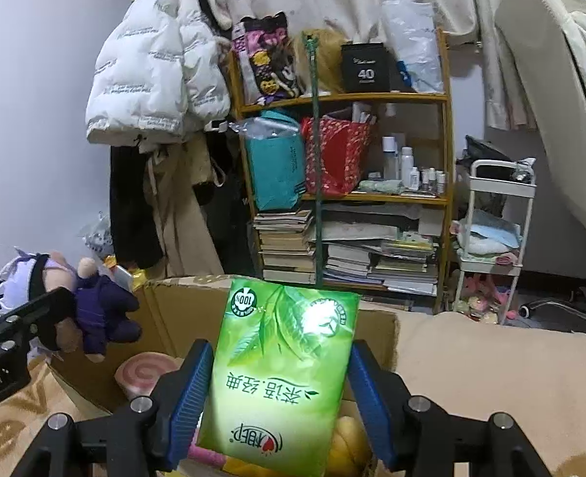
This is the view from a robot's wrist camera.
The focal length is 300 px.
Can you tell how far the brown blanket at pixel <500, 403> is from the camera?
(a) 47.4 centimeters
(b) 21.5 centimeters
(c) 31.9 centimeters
b

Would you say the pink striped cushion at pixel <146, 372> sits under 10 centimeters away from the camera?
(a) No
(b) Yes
a

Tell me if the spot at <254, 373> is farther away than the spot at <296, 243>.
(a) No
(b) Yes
a

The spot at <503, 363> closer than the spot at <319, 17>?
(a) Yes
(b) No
a

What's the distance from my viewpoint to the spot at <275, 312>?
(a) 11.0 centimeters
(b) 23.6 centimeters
a

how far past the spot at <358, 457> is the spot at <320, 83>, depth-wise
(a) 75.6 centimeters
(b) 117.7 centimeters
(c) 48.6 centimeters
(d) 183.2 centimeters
a

